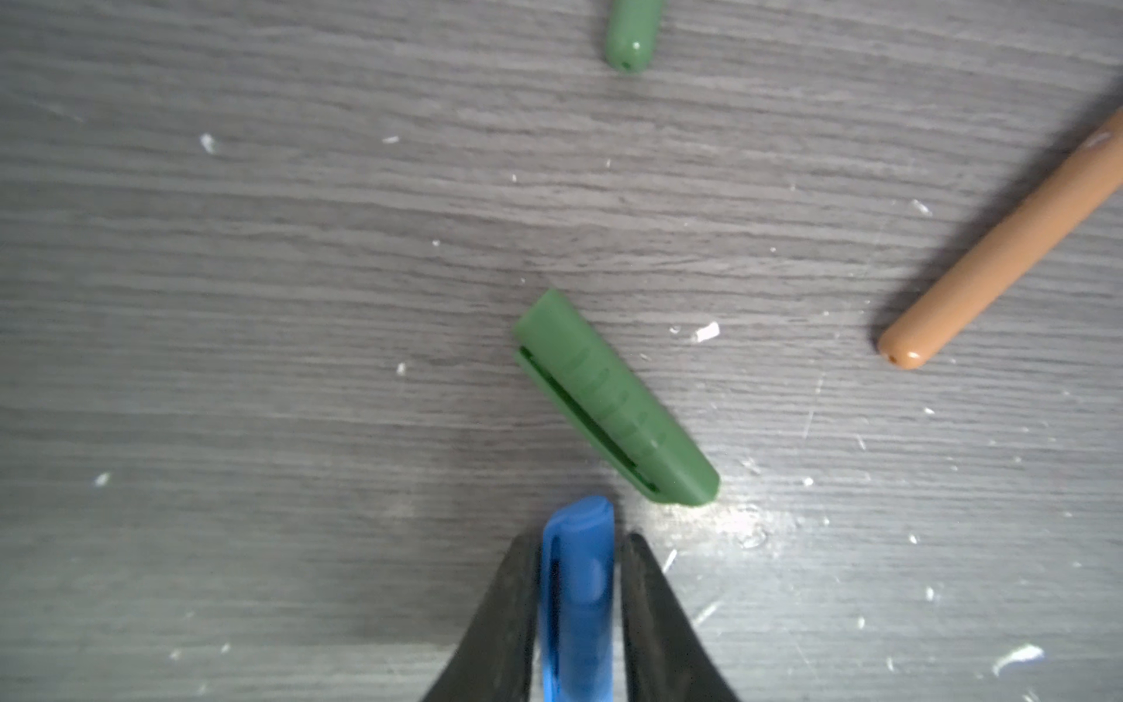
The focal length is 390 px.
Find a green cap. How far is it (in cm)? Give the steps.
Location: (613, 402)
Opposite edges: (526, 312), (701, 506)
Size in the image = √((701 - 526)² + (506 - 312)²) = 261 px
Actual size ≈ 5.6 cm
Distance = focal length · actual size / size in the image = 390 · 5.6 / 261 = 8.4 cm
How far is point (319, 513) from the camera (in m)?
0.090
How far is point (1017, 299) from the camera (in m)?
0.102
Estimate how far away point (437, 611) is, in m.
0.095
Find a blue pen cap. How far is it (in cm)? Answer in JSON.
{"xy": [577, 601], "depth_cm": 7.9}
